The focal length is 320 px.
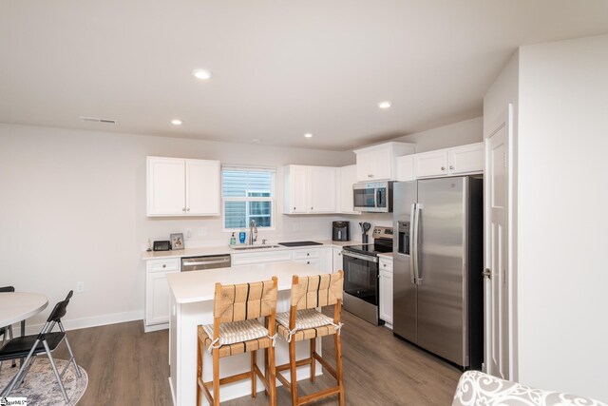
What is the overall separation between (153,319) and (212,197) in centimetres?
166

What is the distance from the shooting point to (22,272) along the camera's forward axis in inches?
149

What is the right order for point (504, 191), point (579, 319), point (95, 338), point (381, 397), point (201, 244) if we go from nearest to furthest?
point (579, 319), point (504, 191), point (381, 397), point (95, 338), point (201, 244)

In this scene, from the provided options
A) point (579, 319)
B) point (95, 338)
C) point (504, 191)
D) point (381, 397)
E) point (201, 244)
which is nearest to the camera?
point (579, 319)

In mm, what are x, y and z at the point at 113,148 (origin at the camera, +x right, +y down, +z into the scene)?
(-2446, -696, 4164)

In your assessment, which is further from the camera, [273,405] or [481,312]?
[481,312]

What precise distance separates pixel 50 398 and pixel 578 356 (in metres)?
3.62

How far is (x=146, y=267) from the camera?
3.85 metres

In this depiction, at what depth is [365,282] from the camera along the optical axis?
423 cm

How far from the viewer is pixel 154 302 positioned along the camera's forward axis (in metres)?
3.85

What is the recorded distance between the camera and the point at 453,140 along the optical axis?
3770mm

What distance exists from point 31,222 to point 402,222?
429 centimetres

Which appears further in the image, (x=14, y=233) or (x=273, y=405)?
(x=14, y=233)

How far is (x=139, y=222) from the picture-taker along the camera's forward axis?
4.30 meters

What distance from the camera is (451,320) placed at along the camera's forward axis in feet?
9.95

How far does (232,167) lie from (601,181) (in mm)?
4182

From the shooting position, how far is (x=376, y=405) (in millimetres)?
2453

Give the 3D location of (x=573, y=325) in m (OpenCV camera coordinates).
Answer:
(1.51, 0.69, 1.81)

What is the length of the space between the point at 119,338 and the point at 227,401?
6.27 feet

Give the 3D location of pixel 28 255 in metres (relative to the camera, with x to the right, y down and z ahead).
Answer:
(-3.24, 0.61, 3.80)

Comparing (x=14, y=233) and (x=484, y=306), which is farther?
(x=14, y=233)

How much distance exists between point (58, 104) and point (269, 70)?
2.12 metres

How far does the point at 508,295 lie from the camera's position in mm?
2047
